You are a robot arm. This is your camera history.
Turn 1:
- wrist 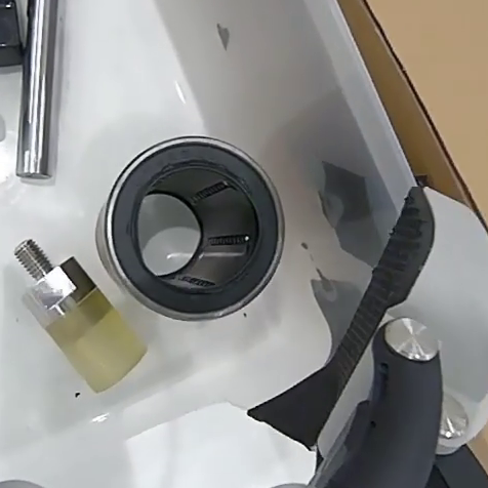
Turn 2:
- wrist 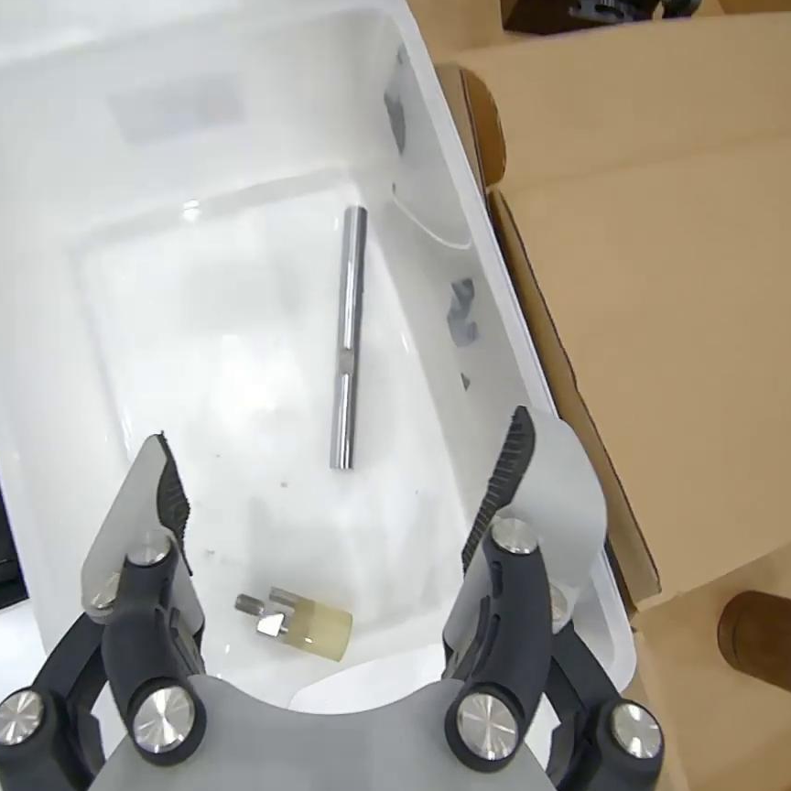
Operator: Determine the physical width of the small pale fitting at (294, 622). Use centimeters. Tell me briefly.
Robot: roughly 2.3 cm
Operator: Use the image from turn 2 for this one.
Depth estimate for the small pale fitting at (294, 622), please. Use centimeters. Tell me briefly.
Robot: The depth is 21.6 cm.
